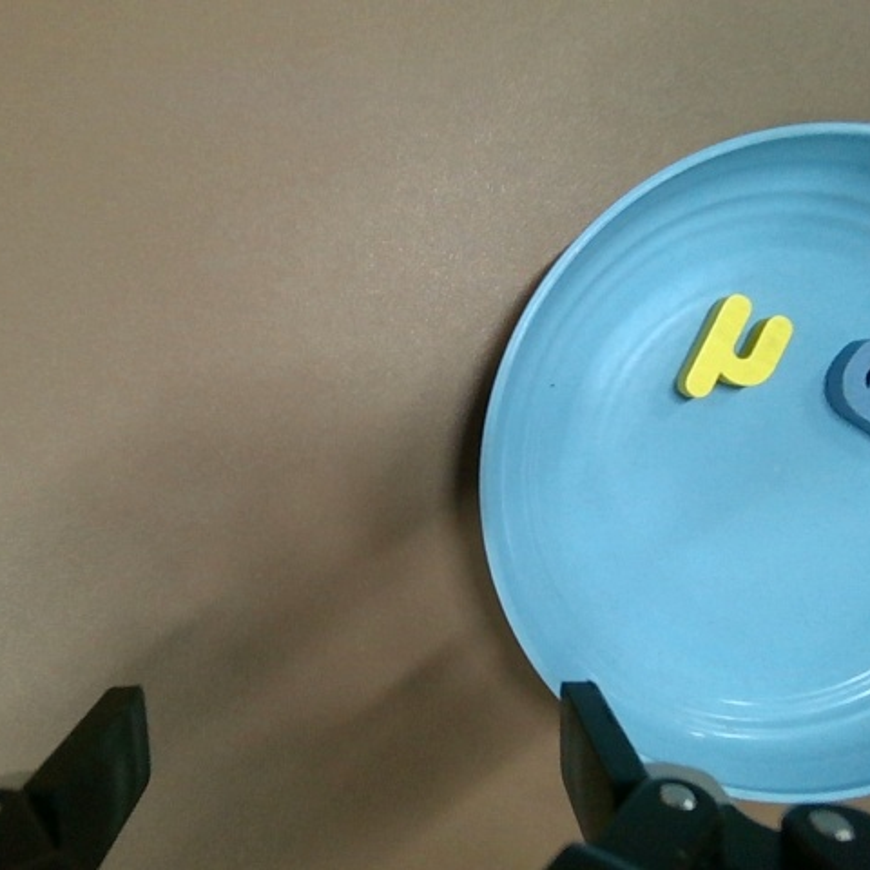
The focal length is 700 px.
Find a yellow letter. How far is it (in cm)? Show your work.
Position in the image: (713, 361)
Edges: (698, 338), (771, 374)
Size in the image = sqrt((771 - 698)^2 + (374 - 338)^2) = 81 px
Actual size: about 2.5 cm
Depth = focal length * actual size / size in the image = 700 * 2.5 / 81 = 21.6 cm
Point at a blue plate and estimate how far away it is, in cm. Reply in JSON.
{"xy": [753, 570], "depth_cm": 22.2}
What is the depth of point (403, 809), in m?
0.229
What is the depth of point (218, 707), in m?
0.223
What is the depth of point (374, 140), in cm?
21.0
